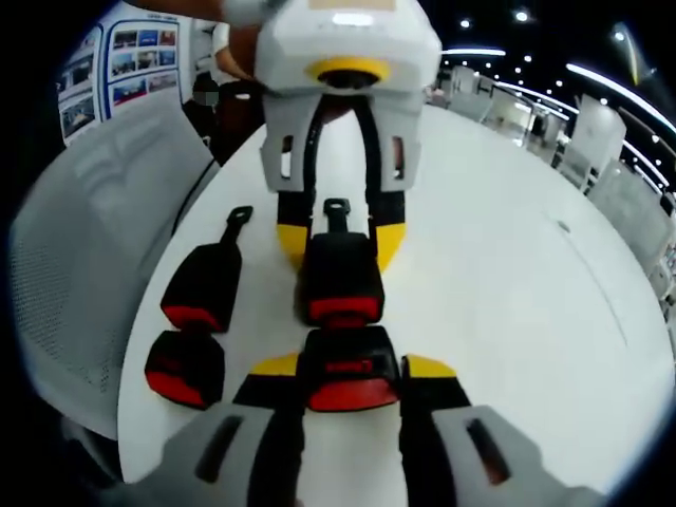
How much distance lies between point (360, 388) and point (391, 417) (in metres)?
0.038

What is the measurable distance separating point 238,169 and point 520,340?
43.7cm

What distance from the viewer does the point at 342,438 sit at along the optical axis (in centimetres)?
9.4

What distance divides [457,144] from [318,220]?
52.3 centimetres

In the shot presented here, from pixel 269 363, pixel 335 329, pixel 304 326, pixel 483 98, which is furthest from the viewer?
pixel 483 98

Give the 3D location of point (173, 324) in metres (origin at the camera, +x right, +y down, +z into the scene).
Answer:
(-0.123, 0.048, 0.119)

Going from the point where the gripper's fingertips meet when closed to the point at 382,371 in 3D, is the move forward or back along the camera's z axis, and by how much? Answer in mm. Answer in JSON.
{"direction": "back", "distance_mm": 28}

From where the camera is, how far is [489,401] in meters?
0.102

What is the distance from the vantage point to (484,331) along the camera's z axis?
0.463 ft

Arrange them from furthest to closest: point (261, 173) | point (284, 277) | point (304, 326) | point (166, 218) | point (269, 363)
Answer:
point (261, 173) → point (166, 218) → point (284, 277) → point (304, 326) → point (269, 363)

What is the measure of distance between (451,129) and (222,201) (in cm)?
80.1

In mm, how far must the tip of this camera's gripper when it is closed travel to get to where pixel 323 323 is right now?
29

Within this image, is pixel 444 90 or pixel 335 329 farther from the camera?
pixel 444 90

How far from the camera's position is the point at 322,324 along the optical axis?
0.448 ft

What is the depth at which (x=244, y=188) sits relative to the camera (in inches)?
10.83

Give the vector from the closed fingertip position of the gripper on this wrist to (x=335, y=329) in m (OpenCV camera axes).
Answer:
(-0.010, -0.021, -0.002)

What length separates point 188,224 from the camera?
0.723 ft

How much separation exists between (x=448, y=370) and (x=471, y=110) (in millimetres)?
1740

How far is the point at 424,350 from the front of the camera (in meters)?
0.133

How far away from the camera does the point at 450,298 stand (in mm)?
163

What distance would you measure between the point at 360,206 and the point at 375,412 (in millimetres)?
204

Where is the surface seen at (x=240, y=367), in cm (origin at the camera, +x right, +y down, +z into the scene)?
(-6.8, 7.0, 12.0)

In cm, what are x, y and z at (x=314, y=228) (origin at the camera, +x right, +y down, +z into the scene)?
(-3.1, -2.9, 21.6)

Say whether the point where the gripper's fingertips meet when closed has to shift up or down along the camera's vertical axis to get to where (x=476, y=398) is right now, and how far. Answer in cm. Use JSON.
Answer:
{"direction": "down", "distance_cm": 3.1}

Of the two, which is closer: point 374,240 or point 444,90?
point 374,240

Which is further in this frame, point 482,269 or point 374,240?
point 482,269

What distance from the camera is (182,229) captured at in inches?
8.42
